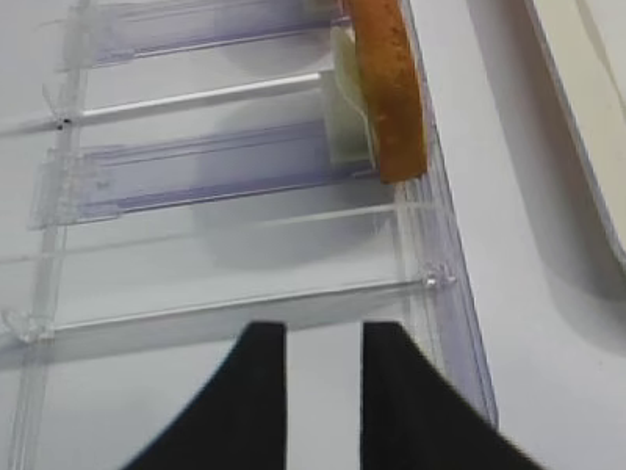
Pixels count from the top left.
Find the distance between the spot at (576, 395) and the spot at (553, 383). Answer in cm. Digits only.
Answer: 0.8
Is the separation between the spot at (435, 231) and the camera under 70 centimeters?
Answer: yes
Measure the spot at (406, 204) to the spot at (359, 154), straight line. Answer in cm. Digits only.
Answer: 3.0
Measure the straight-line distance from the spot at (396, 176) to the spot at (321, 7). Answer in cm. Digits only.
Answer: 13.2
